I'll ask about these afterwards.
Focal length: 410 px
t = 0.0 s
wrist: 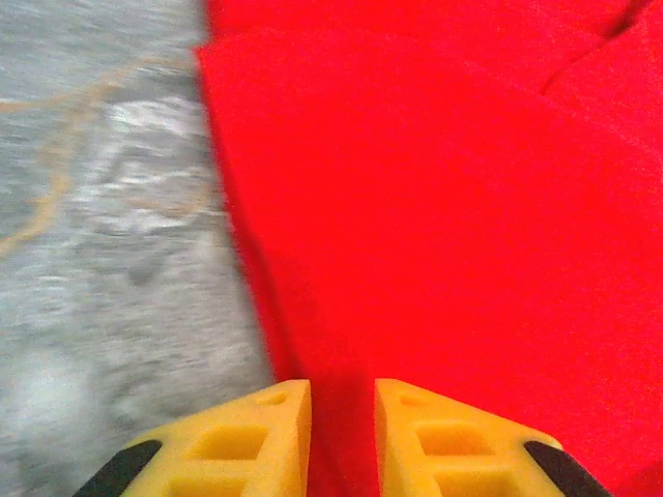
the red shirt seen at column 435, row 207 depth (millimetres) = 114
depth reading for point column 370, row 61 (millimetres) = 111
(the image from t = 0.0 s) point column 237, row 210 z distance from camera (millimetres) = 100
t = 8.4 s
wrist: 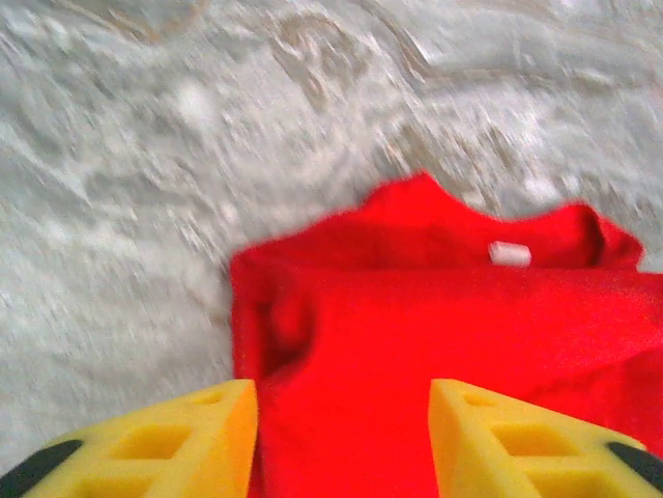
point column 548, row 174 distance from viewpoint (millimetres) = 268
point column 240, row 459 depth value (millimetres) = 81
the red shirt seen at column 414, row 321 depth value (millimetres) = 173
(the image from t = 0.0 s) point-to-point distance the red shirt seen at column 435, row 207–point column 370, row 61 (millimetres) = 44
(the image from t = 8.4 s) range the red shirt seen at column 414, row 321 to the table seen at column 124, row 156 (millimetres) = 134
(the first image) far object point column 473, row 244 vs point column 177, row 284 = point column 473, row 244
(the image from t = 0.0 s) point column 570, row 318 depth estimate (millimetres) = 123
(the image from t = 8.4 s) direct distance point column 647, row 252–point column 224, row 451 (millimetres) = 360
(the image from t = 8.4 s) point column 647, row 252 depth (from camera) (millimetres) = 314
